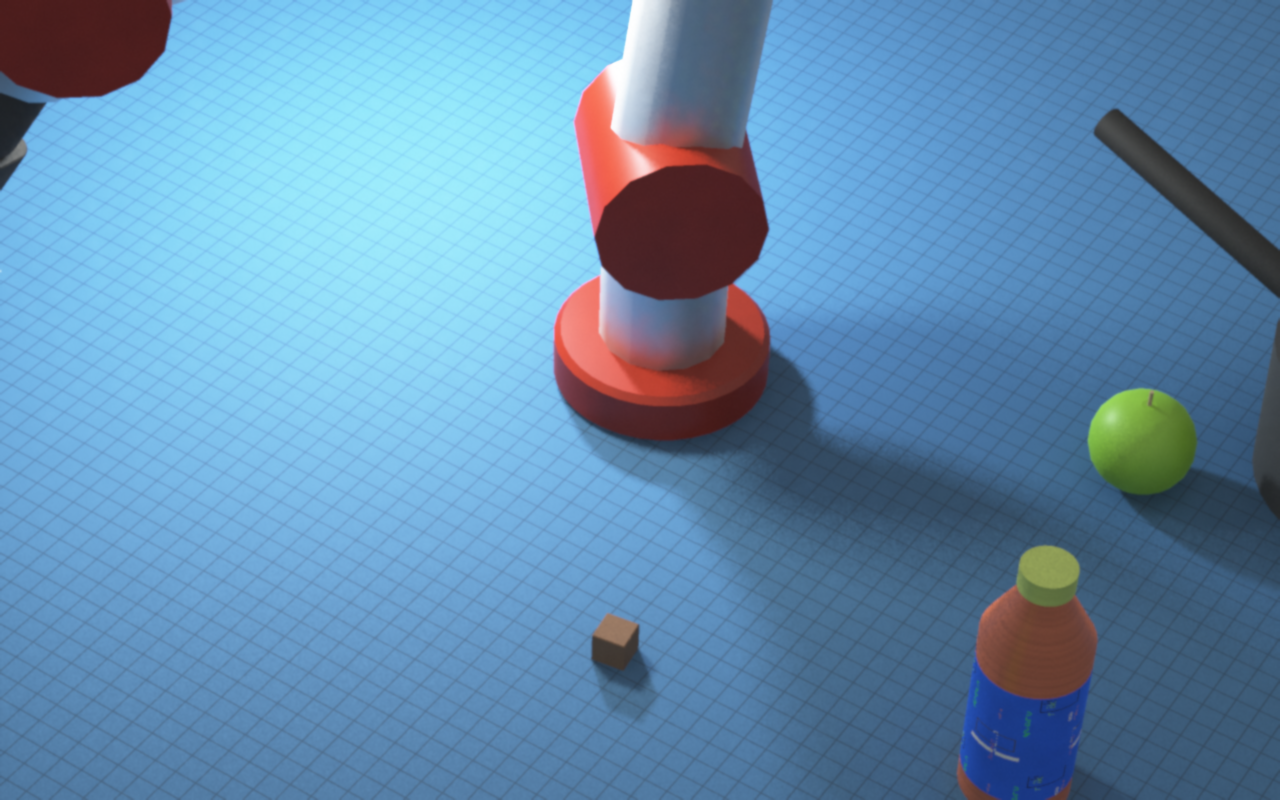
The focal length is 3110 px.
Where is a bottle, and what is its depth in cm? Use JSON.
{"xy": [1029, 685], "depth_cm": 156.5}
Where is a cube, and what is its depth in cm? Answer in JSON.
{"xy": [615, 641], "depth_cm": 169.5}
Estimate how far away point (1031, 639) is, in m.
1.56
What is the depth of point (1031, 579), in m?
1.54
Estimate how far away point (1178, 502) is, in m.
1.82
